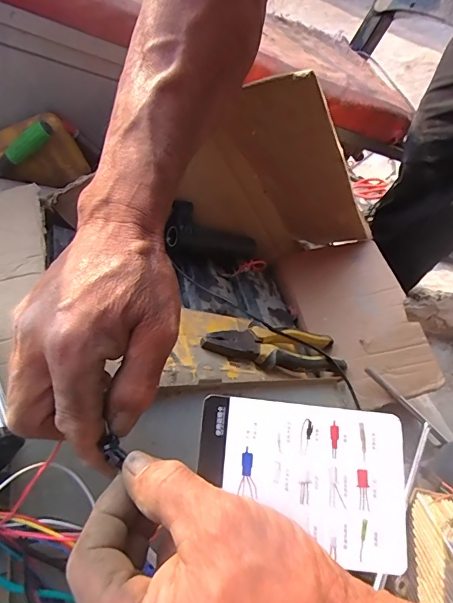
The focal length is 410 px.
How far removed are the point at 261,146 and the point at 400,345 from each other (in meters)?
0.297

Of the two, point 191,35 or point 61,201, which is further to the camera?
point 61,201

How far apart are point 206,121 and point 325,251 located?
39.1cm

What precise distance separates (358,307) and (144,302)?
408 mm

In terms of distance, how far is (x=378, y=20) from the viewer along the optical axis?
0.788m

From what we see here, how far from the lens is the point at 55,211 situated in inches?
18.09

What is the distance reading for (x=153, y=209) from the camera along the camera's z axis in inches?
9.48

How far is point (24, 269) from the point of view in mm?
382

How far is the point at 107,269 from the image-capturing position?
0.216 m

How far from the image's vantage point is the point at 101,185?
248 millimetres

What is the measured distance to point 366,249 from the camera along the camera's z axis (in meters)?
0.620

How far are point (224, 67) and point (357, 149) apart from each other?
0.426m

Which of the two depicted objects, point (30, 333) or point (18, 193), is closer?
point (30, 333)

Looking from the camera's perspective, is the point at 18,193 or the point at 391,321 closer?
the point at 18,193

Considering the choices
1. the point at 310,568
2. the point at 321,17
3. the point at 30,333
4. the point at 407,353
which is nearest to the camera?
the point at 310,568

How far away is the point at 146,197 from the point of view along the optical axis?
0.783 feet

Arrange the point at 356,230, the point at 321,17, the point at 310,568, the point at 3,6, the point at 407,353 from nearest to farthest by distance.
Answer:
the point at 310,568, the point at 3,6, the point at 407,353, the point at 356,230, the point at 321,17

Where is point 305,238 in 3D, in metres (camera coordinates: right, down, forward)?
(0.124, -0.100, 0.647)

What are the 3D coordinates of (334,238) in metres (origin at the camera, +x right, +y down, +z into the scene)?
(0.166, -0.098, 0.635)

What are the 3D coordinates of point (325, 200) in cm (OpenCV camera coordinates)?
(13.2, -13.7, 55.6)

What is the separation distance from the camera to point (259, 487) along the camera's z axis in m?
0.198

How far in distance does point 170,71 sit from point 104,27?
0.224 meters

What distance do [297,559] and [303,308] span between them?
434 millimetres
